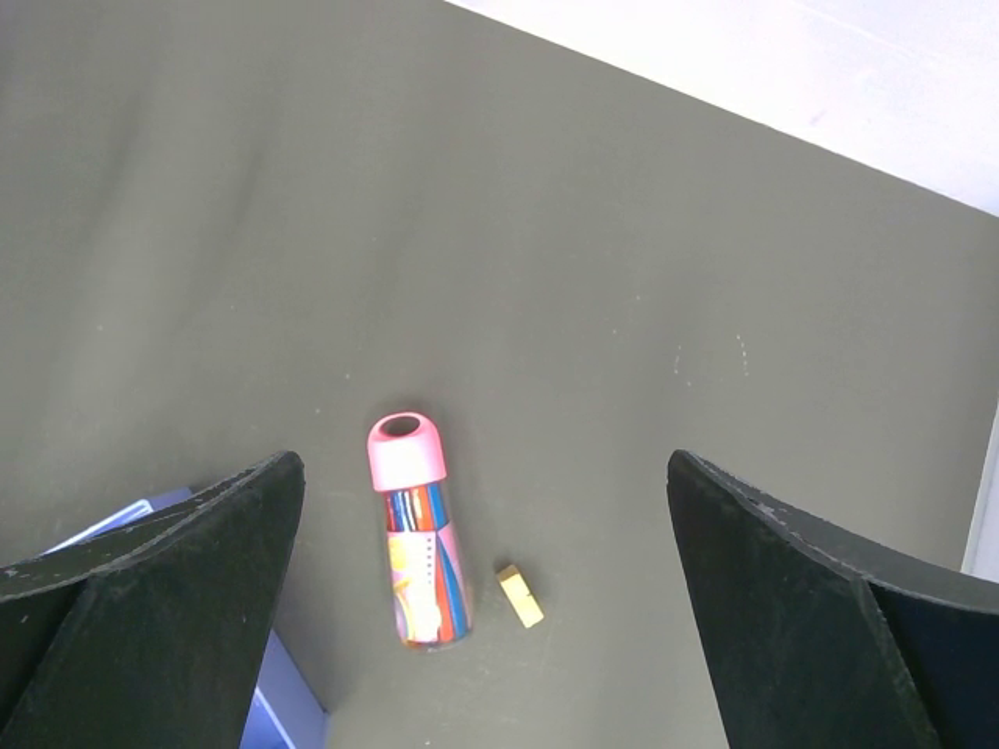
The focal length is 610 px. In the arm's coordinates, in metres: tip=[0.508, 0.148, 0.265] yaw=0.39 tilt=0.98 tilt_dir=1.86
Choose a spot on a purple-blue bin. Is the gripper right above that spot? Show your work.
Purple-blue bin: pixel (286, 718)
Spot straight below the gripper: (432, 449)
Error right in the picture ≈ -0.074 m
Error up in the picture ≈ -0.137 m
Picture right, in the arm's axes = (cos(yaw), sin(yaw)) = (cos(0.39), sin(0.39)) = (0.925, 0.380)
Picture up, in the arm's axes = (-sin(yaw), cos(yaw)) = (-0.380, 0.925)
Move = error right × picture right + error up × picture up = -0.074 × (0.925, 0.380) + (-0.137) × (-0.380, 0.925) = (-0.016, -0.155) m
Target = tip + move = (0.508, 0.148) + (-0.016, -0.155) = (0.492, -0.007) m
Distance to move = √((-0.016)² + (-0.155)²) = 0.156 m
Lined up (within 0.02 m)? 0.156 ≥ 0.02, so no
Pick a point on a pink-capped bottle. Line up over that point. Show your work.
Pink-capped bottle: pixel (403, 440)
Spot straight below the gripper: (432, 449)
Error right in the picture ≈ -0.016 m
Error up in the picture ≈ 0.005 m
Picture right, in the arm's axes = (cos(yaw), sin(yaw)) = (cos(0.39), sin(0.39)) = (0.925, 0.380)
Picture up, in the arm's axes = (-sin(yaw), cos(yaw)) = (-0.380, 0.925)
Move = error right × picture right + error up × picture up = -0.016 × (0.925, 0.380) + 0.005 × (-0.380, 0.925) = (-0.017, -0.001) m
Target = tip + move = (0.508, 0.148) + (-0.017, -0.001) = (0.491, 0.147) m
Distance to move = √((-0.017)² + (-0.001)²) = 0.017 m
Lined up before the move (within 0.02 m)? 0.017 < 0.02, so yes
